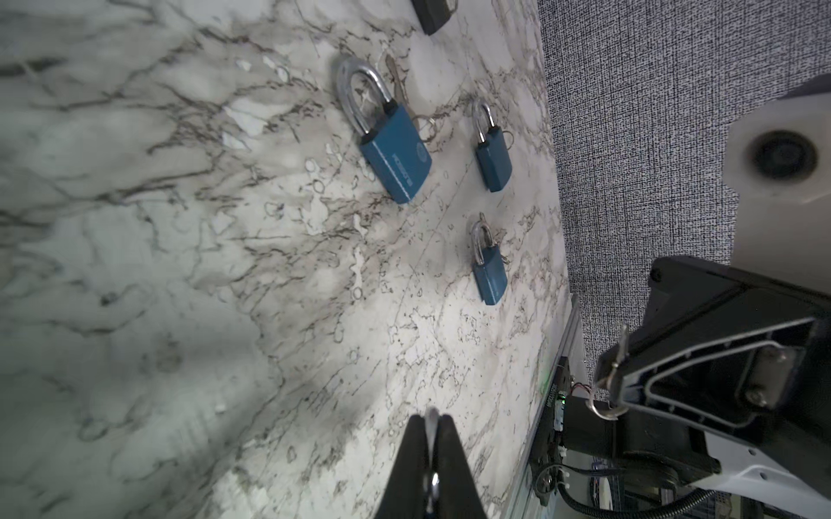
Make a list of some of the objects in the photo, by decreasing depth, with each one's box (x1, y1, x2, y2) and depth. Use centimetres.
- blue padlock: [473, 99, 512, 192], 24.6 cm
- blue padlock: [471, 213, 508, 305], 23.0 cm
- small metal key: [385, 54, 410, 112], 16.9 cm
- blue padlock: [336, 57, 432, 204], 14.3 cm

